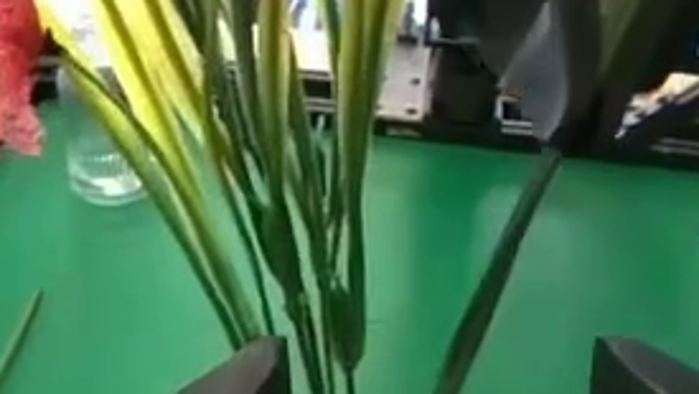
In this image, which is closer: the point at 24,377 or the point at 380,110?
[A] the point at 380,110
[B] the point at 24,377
[B]

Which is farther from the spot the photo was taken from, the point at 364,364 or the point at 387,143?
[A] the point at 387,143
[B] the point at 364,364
[A]

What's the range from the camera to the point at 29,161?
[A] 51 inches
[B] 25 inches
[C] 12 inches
[B]

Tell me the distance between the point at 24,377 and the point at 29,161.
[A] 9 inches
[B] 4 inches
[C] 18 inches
[A]

